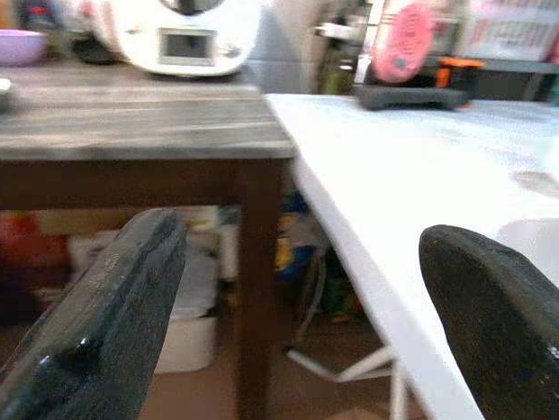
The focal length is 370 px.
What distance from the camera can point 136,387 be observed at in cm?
6.9

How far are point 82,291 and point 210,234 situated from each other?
3.214 feet

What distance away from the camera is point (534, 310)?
64 millimetres

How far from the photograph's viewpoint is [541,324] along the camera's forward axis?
0.062 metres

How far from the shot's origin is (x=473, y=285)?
0.079 meters

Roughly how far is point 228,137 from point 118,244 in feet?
1.246

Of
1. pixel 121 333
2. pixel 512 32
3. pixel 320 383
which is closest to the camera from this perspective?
pixel 121 333

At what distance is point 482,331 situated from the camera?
0.075 metres

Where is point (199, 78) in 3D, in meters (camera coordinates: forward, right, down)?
(0.760, -0.167, -0.273)

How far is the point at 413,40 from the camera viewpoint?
69.0 centimetres

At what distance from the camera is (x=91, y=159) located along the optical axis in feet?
1.334

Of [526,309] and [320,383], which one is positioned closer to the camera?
[526,309]

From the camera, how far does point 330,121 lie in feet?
1.848

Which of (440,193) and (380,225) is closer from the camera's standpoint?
(380,225)

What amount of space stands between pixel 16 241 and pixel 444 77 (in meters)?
1.095

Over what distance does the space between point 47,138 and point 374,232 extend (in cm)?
36.3

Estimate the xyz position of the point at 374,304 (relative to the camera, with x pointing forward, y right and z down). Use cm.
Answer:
(25.7, 6.6, 6.6)

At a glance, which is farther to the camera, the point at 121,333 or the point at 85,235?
the point at 85,235

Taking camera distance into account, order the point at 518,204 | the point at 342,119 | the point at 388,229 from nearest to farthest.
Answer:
the point at 388,229, the point at 518,204, the point at 342,119

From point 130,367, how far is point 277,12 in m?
1.078

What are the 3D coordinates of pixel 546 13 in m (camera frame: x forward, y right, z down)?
(0.761, 0.560, -0.410)

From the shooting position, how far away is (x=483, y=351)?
2.94 inches

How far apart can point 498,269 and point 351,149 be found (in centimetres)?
38.8
